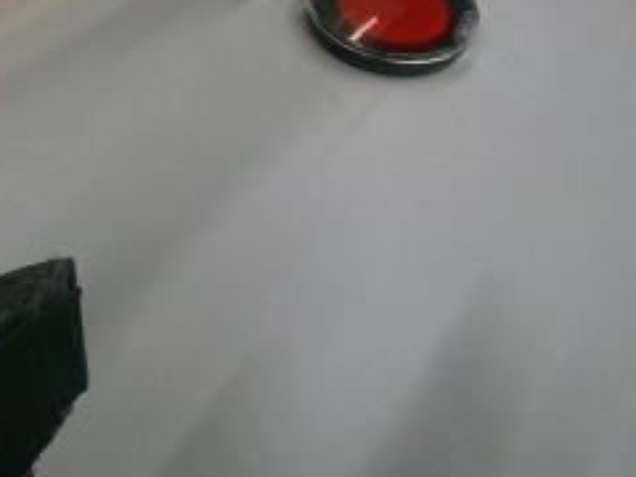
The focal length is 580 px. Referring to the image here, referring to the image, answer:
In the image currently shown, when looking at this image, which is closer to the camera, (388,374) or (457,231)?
(388,374)

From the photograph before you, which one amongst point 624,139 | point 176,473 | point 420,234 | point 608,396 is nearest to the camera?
point 176,473

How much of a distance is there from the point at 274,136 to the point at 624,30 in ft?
0.50

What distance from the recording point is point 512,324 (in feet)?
0.49

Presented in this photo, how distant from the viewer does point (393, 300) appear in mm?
150

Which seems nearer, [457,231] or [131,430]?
[131,430]

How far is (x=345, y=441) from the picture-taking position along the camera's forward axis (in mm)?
129

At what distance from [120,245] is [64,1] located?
0.11 meters

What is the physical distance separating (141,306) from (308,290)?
0.04m

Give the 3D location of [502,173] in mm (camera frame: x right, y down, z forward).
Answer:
(57, -20, 179)

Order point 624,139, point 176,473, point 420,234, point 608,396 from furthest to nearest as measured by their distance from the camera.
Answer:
point 624,139
point 420,234
point 608,396
point 176,473

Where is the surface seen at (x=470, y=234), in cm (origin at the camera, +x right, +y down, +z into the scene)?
(4.3, -0.1, 16.5)

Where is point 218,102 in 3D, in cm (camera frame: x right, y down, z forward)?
(-3.2, -4.3, 18.3)

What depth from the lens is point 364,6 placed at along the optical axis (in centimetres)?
20.6

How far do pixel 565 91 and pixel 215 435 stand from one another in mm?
166

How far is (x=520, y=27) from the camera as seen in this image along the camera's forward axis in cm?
22.3

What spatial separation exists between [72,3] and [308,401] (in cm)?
16.2

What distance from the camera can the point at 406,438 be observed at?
0.13 metres

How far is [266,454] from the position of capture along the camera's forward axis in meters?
0.13

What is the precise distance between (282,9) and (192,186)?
8.9cm

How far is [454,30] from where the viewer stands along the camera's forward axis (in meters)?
0.20

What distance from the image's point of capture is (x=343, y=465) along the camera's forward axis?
0.13 m
